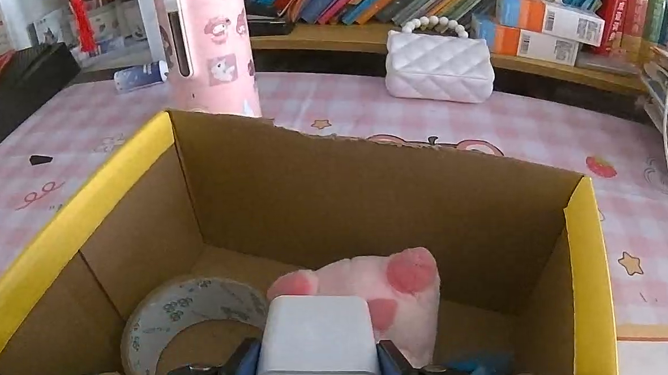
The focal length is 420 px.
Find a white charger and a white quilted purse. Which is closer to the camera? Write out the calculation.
White charger: at (317, 361), depth ~ 11.7 cm
White quilted purse: at (439, 67), depth ~ 42.5 cm
Comparison: 11.7 < 42.5
Answer: white charger
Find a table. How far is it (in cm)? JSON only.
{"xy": [529, 134], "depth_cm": 40.9}
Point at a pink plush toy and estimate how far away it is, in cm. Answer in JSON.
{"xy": [388, 293], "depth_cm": 18.7}
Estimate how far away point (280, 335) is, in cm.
12.8
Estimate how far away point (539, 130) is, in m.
0.414
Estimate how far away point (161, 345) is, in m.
0.247
